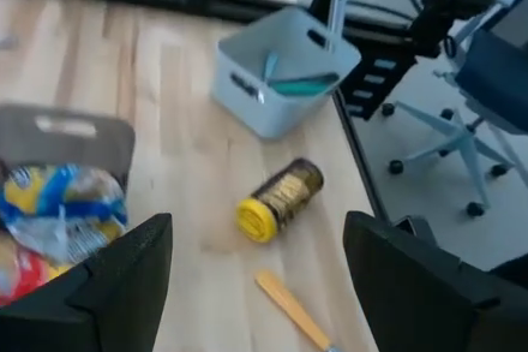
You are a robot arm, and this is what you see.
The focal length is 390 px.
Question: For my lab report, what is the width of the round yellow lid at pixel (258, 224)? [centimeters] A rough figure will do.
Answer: 5

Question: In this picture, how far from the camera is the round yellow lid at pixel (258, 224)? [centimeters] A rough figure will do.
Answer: 41

